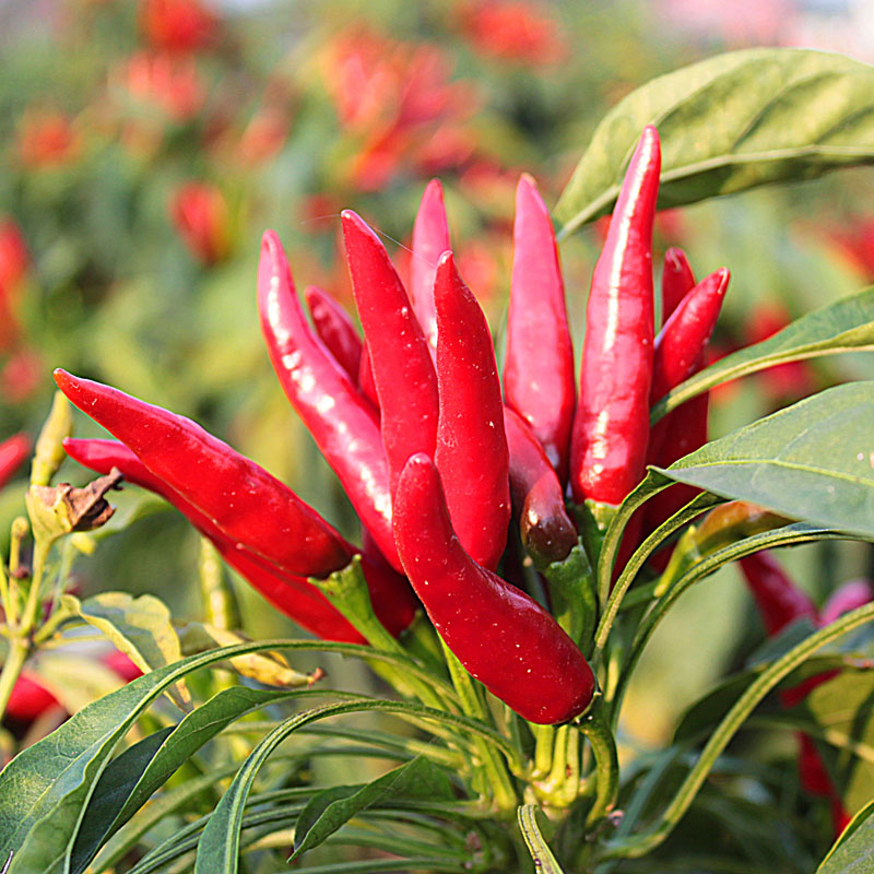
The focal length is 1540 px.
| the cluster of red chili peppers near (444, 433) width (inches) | 3.3 |
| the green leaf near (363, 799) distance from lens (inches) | 8.9 |
